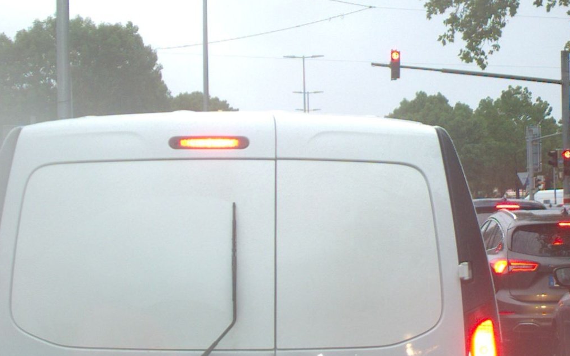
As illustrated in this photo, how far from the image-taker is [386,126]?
5.51m

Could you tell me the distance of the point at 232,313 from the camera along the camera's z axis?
5466 mm

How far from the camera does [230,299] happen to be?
216 inches

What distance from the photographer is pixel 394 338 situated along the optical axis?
549 centimetres

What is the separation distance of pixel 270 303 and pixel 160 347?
342 millimetres

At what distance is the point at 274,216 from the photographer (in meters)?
5.50

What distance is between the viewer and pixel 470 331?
548cm

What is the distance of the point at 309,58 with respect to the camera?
5.52 meters

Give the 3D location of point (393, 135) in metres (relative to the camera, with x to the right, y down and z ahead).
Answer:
(0.32, -0.13, 5.73)

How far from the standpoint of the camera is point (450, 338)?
5.50 meters

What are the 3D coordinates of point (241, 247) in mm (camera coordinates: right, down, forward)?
(-123, 198, 5481)

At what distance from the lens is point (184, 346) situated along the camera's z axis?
18.0 ft

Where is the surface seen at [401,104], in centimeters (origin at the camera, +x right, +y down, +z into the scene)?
(33, -21, 550)

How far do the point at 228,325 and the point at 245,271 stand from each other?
0.53 feet

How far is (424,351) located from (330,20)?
0.98m

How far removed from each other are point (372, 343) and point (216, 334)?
45cm
